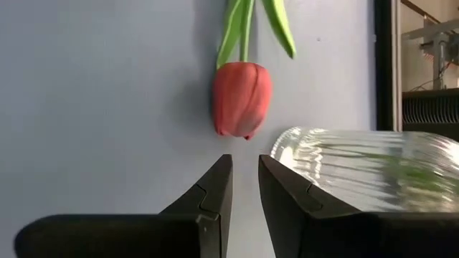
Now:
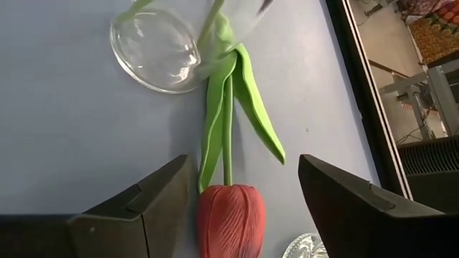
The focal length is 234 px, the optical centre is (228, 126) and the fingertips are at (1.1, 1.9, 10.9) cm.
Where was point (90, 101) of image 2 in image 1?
out of view
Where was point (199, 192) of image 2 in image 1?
[216, 69]
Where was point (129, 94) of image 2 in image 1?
out of view
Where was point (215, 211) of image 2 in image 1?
[230, 80]
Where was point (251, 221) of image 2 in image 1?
[259, 92]
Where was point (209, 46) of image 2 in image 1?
out of view
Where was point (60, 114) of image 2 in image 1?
out of view
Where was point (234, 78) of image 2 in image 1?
out of view
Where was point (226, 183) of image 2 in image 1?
[242, 59]
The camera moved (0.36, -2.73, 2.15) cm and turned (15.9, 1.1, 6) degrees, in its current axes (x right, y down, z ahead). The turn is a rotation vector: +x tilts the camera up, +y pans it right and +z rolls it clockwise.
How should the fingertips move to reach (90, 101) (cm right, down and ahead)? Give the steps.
Same point in image 1: out of view, so can't triangulate
Estimated depth: about 10.7 cm
Right of the camera = (x - centre x) * depth / focal length = (90 - 228) * 10.7 / 234 = -6.3 cm
Down from the camera = (y - centre y) * depth / focal length = (101 - 126) * 10.7 / 234 = -1.1 cm
From the fingertips = (right, down, depth) - fingertips = (-6.3, -1.1, 10.7) - (1.1, 1.9, 10.9) = (-7.4, -3.0, -0.2) cm
Between the fingers? no
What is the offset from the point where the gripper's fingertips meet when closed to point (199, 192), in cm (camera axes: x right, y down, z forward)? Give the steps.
Same point in image 1: (216, 69)
Lens distortion: small
Without the rotation = (216, 69) rotated by (-15.9, -1.1, -6) degrees = (209, 137)
Shift in y = 137 - 192 = -55 px
Pixels from centre = 137 - 126 = 11 px
Depth = (focal length * move down - pixels from centre * move ahead) / shift = (234 * (-2.73) - 11 * 2.15) / (-55) = (-638.82 - 23.65) / (-55) = -662.47 / (-55) = 12.0 cm
Right of the camera = (x - centre x) * depth / focal length = (199 - 228) * 12.0 / 234 = -1.5 cm
Down from the camera = (y - centre y) * depth / focal length = (192 - 126) * 12.0 / 234 = 3.4 cm
From the fingertips = (right, down, depth) - fingertips = (-1.5, 3.4, 12.0) - (1.1, 1.9, 10.9) = (-2.6, 1.5, 1.1) cm
Between the fingers? no
